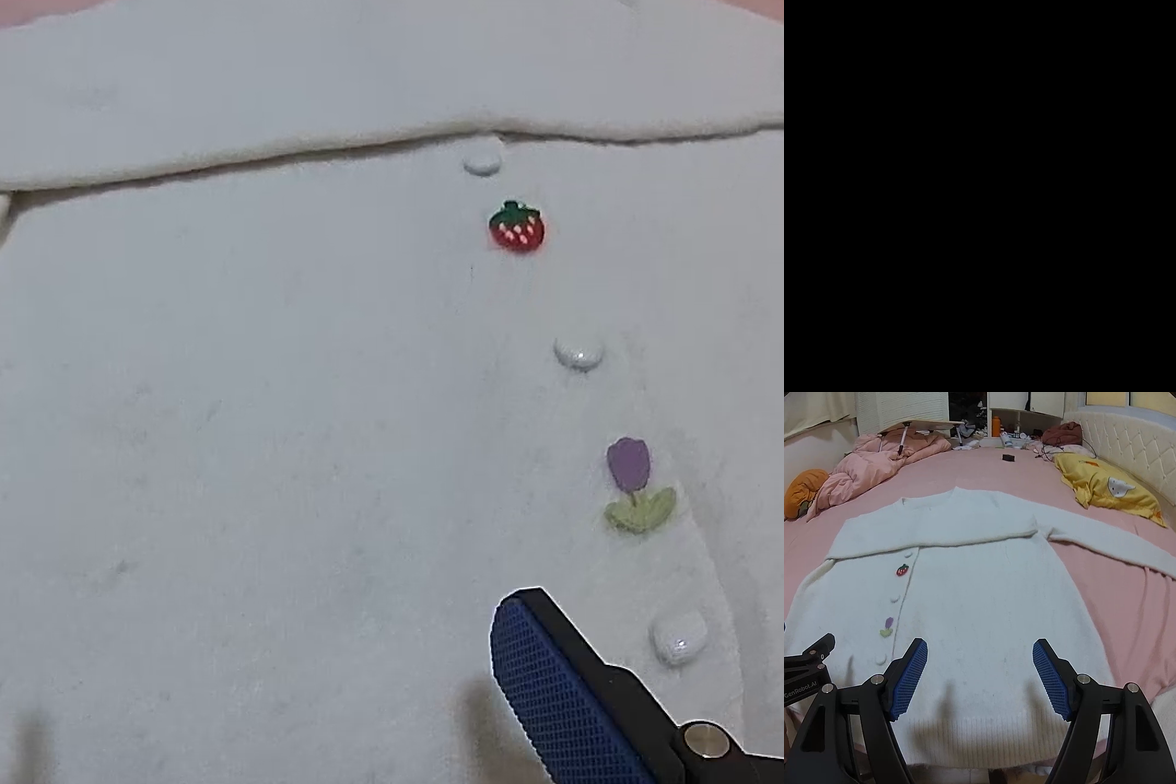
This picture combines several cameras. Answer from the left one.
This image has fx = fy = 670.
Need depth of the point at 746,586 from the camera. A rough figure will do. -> ~0.16 m
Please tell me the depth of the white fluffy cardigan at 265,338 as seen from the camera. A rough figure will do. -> ~0.20 m
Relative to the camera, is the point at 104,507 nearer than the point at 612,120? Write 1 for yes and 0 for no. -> 1
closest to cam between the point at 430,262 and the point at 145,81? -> the point at 430,262
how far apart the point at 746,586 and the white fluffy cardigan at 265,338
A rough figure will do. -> ~0.16 m
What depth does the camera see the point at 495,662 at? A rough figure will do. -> ~0.12 m
